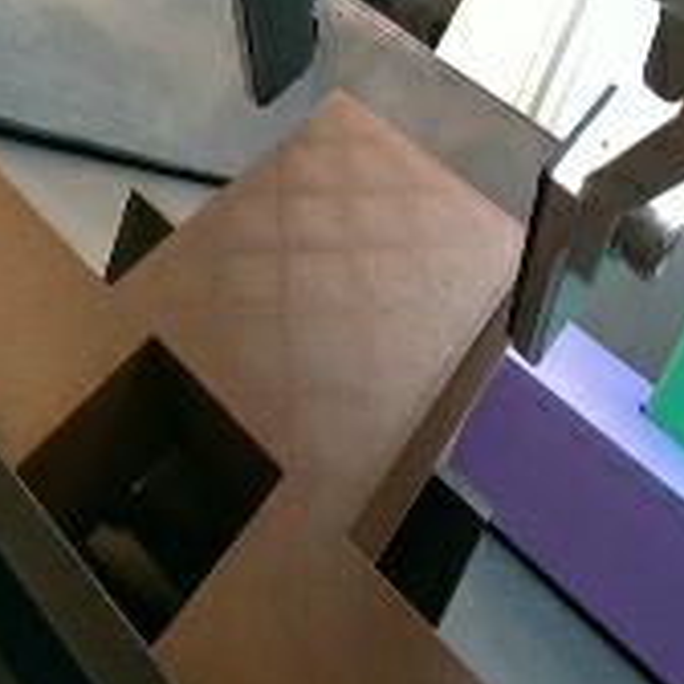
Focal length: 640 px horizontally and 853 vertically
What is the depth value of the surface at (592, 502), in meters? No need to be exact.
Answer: From where the picture was taken, the surface at (592, 502) is about 0.25 m away.
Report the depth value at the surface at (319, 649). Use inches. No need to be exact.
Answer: The z-distance from the camera to the surface at (319, 649) is 4 in.
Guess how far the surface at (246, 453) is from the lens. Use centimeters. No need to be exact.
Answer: Measured from the camera, the surface at (246, 453) is 12 cm away.
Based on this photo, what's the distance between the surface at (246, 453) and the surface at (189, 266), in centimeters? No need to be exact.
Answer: The surface at (246, 453) and the surface at (189, 266) sit about 3 cm from each other.
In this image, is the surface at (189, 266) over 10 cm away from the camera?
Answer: yes
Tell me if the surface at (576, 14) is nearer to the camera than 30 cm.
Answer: no
